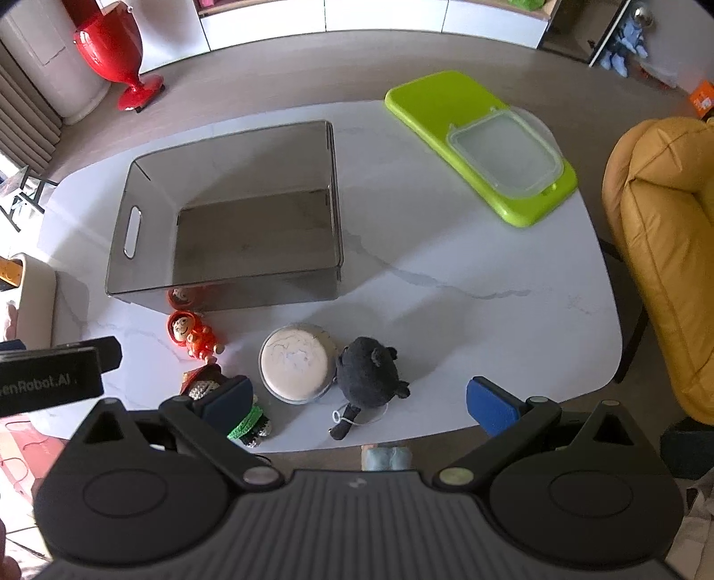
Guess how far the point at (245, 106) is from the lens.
roughly 105.1 cm

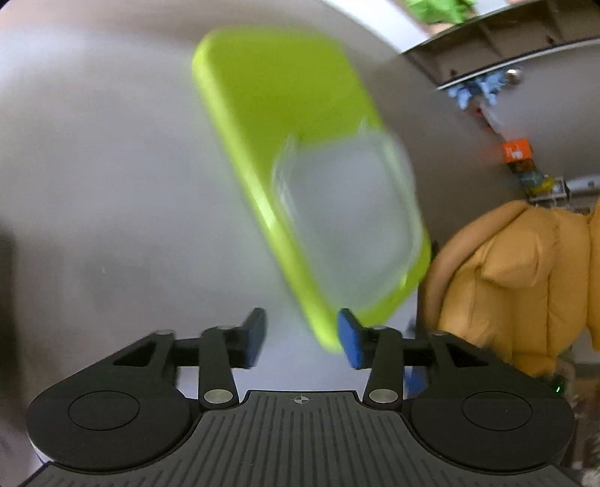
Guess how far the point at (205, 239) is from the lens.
roughly 20.0 cm

